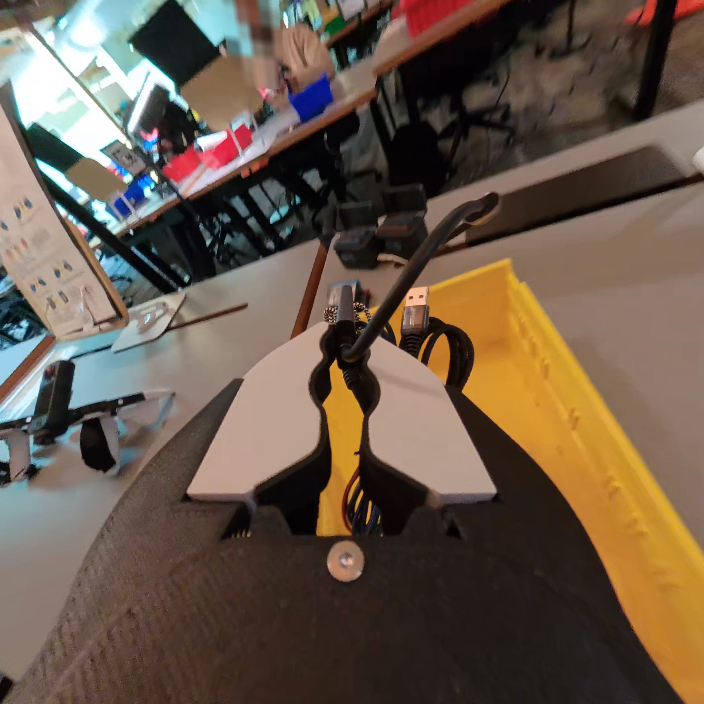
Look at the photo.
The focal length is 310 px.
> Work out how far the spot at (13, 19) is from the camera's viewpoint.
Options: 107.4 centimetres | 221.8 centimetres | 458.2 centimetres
458.2 centimetres
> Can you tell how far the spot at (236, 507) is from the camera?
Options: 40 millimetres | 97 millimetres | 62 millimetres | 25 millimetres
62 millimetres
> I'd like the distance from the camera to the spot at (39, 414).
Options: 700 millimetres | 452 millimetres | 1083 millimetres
452 millimetres
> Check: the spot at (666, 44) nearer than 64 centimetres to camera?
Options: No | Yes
No
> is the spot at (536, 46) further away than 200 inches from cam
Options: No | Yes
No
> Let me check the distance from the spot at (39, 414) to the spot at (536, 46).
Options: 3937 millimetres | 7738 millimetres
3937 millimetres
